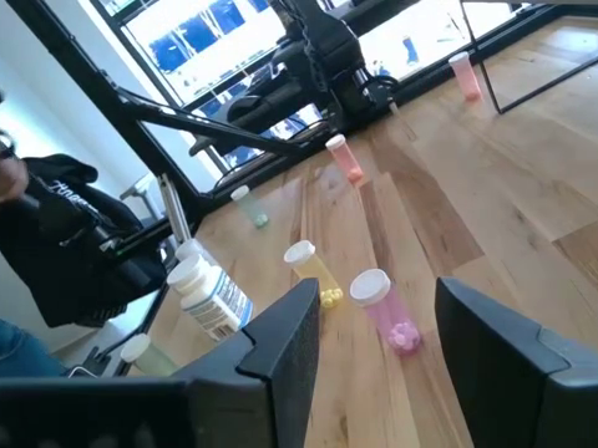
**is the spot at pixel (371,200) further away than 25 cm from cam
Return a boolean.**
True

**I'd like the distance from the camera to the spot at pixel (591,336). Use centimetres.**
21 cm

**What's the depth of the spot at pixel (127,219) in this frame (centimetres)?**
173 cm

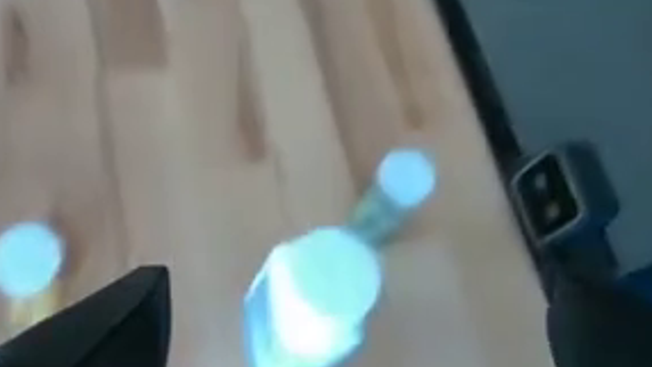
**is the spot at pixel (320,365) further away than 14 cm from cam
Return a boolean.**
True

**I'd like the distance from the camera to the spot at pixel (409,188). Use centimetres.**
35 cm

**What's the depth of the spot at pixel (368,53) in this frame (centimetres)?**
46 cm

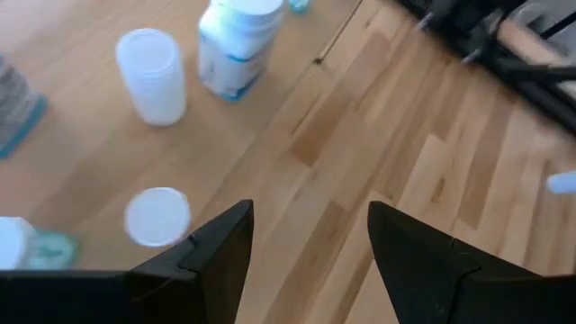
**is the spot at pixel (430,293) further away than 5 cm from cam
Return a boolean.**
True

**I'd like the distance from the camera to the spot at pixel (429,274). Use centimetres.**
7 cm

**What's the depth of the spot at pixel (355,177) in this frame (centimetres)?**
40 cm

